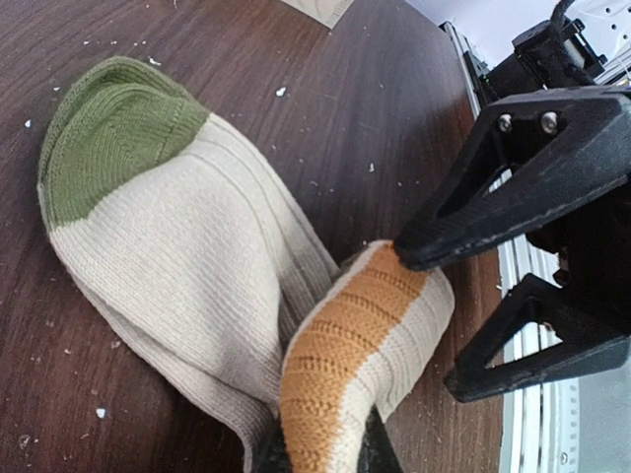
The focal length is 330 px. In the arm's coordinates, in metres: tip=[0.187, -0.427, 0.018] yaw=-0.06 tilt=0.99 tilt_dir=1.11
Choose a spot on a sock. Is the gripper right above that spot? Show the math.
Sock: pixel (360, 352)
Spot straight below the gripper: (327, 415)
Offset right in the picture ≈ -0.004 m
Offset up in the picture ≈ 0.018 m
Picture right, in the arm's axes = (cos(yaw), sin(yaw)) = (cos(-0.06), sin(-0.06)) = (0.998, -0.060)
Picture up, in the arm's axes = (-sin(yaw), cos(yaw)) = (0.060, 0.998)
Move = offset right × picture right + offset up × picture up = -0.004 × (0.998, -0.060) + 0.018 × (0.060, 0.998) = (-0.003, 0.018) m
New position = tip + move = (0.187, -0.427) + (-0.003, 0.018) = (0.184, -0.409) m
Length of the move = √((-0.003)² + 0.018²) = 0.018 m
Lined up (within 0.02 m)? 0.018 < 0.02, so yes
